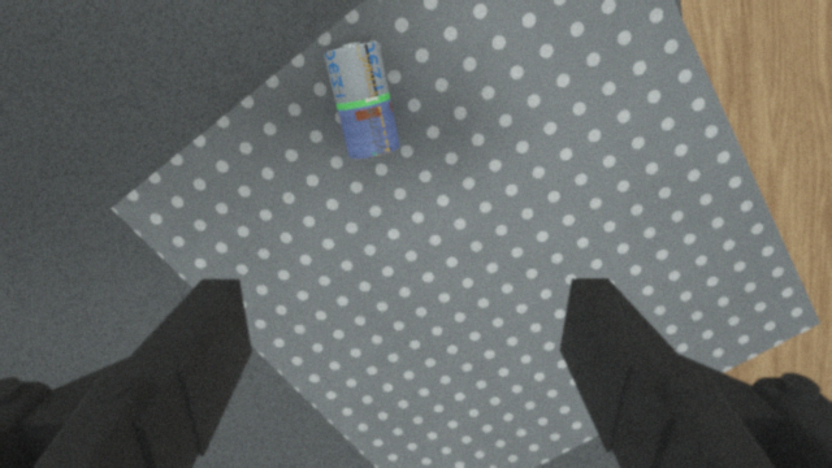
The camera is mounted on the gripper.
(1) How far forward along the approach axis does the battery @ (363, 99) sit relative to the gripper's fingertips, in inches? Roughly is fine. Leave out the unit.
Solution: 5
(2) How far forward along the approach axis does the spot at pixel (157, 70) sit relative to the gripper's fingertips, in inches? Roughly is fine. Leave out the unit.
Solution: 6
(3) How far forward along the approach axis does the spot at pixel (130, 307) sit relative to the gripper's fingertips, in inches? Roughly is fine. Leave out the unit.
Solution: 6
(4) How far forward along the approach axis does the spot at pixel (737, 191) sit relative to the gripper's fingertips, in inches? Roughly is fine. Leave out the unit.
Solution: 6
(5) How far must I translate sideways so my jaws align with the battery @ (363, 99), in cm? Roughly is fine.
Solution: 2 left
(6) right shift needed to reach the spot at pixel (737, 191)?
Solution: Yep
